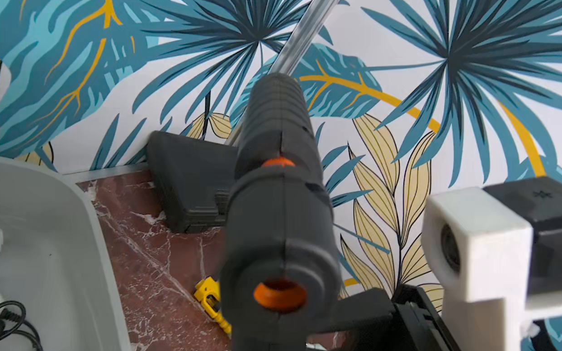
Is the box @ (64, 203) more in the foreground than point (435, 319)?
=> no
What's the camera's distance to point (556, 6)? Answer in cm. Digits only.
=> 49.9
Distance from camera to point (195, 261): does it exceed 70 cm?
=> no
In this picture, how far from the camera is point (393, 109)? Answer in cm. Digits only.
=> 63.3
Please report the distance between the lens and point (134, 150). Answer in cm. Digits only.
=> 57.8
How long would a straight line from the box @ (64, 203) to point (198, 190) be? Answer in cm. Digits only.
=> 20.9
